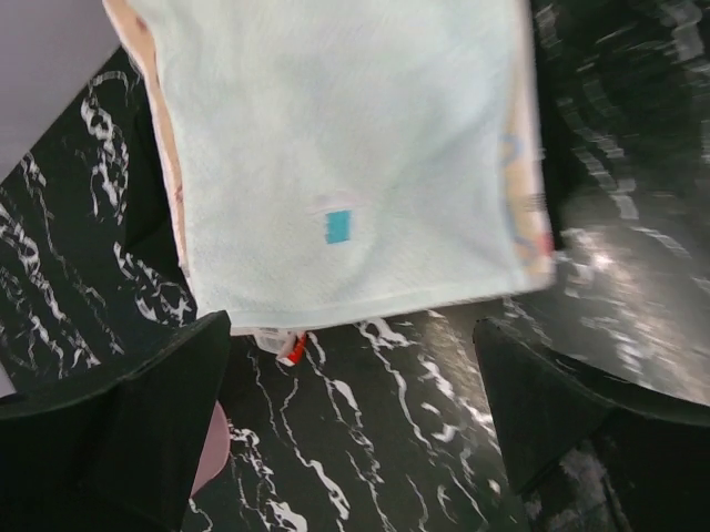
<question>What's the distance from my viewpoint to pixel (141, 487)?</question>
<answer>It's 0.090 meters away.</answer>
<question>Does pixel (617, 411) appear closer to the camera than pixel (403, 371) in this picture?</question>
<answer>yep</answer>
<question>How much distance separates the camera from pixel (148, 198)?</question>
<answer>0.332 meters, roughly.</answer>
